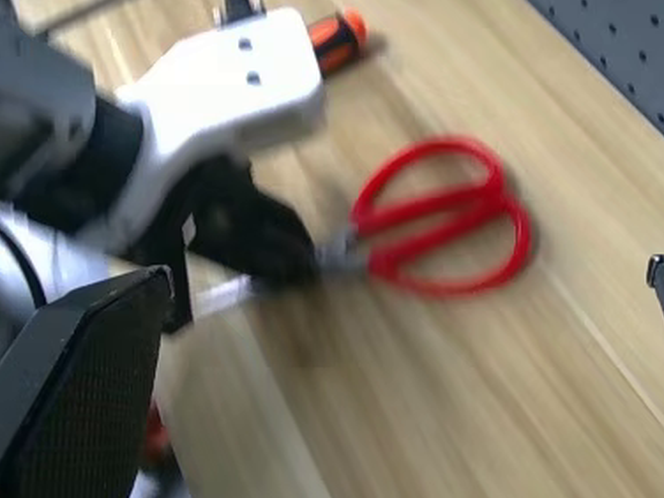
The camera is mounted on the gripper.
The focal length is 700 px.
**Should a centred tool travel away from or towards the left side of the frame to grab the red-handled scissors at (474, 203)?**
away from

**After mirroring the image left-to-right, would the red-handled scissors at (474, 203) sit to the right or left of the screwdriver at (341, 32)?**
left

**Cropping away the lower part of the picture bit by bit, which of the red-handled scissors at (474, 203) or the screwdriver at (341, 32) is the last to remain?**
the screwdriver

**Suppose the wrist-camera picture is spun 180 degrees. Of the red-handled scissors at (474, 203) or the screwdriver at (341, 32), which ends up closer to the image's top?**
the red-handled scissors

